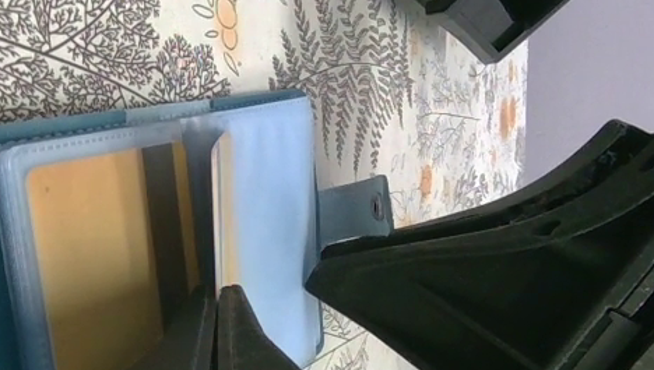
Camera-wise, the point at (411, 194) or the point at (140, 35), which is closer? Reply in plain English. Weighing the point at (411, 194) against the point at (140, 35) for camera distance, the nearer is the point at (140, 35).
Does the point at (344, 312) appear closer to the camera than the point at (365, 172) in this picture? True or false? true
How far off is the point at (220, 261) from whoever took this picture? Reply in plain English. The camera sees the point at (220, 261) at a depth of 6 inches.
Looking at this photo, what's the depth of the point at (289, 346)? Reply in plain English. The image puts the point at (289, 346) at a depth of 8 inches.
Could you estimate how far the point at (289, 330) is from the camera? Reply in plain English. The depth of the point at (289, 330) is 8 inches.
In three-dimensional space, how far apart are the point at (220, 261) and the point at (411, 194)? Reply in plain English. The 3D distance between the point at (220, 261) and the point at (411, 194) comes to 8 inches.
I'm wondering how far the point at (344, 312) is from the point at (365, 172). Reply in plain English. In the real scene, the point at (365, 172) and the point at (344, 312) are separated by 3 inches, point to point.
